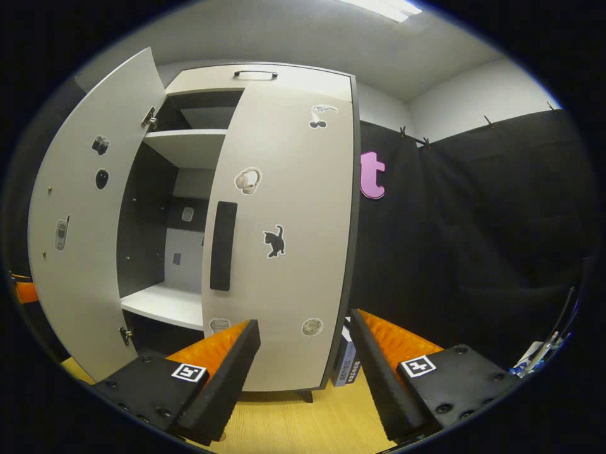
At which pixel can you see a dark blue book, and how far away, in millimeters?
[349, 362], 477 millimeters

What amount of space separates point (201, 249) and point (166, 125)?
18.83 inches

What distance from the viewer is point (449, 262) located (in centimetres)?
84.6

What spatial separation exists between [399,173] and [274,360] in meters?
1.135

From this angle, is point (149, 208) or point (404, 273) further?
point (404, 273)

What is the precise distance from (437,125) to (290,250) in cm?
213.9

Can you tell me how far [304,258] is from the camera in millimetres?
340

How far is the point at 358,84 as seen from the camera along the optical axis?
5.671 feet

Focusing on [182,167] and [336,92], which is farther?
[182,167]

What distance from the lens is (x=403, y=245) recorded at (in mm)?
972

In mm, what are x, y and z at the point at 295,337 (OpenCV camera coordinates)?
(-13, 238, 328)

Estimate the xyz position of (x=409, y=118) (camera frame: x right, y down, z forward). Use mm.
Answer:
(1275, -1464, 1816)

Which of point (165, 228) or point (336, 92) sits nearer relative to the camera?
point (336, 92)

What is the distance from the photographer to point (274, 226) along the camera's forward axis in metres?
0.329

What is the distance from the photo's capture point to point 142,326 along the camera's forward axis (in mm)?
383

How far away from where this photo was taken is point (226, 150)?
319 mm

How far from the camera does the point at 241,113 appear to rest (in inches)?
13.17

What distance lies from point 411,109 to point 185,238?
2648mm
